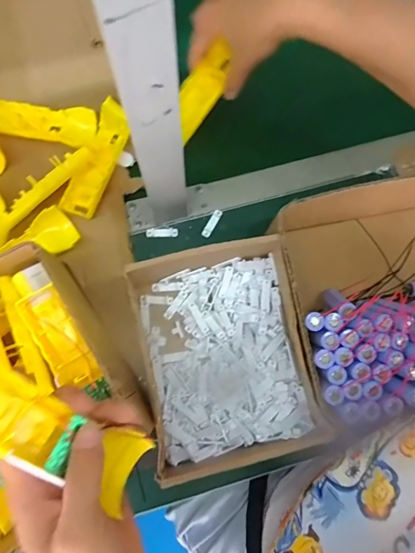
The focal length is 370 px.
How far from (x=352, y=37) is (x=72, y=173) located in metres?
0.312

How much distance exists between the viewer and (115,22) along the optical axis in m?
0.194

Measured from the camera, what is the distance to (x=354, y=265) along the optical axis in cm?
45.0

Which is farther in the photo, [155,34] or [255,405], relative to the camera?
[255,405]

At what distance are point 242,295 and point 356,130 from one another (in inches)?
11.89

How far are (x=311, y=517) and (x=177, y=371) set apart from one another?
0.617ft

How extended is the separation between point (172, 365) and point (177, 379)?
0.055ft

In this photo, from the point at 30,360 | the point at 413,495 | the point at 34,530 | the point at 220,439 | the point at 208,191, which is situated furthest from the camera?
the point at 208,191

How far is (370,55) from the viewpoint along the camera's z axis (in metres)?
0.314

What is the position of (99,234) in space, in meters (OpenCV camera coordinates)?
(-0.128, -0.050, 0.435)

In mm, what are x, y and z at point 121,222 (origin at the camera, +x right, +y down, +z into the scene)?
(-104, -65, 444)

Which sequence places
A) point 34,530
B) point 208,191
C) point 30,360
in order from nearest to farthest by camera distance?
point 34,530 → point 30,360 → point 208,191

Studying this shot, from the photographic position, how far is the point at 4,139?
0.457m

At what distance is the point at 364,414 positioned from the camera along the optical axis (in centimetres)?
34.0

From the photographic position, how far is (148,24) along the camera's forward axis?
20.1 centimetres

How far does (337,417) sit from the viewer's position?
34.4cm

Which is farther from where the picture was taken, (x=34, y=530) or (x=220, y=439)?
(x=220, y=439)

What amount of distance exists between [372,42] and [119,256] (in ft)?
1.046

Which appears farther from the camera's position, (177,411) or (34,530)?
(177,411)

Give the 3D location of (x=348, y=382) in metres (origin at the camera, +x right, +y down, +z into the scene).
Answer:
(0.132, 0.100, 0.346)

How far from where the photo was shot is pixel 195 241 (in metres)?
0.448

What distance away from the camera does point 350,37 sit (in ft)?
1.023

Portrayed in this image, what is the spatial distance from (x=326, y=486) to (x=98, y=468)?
0.550 ft
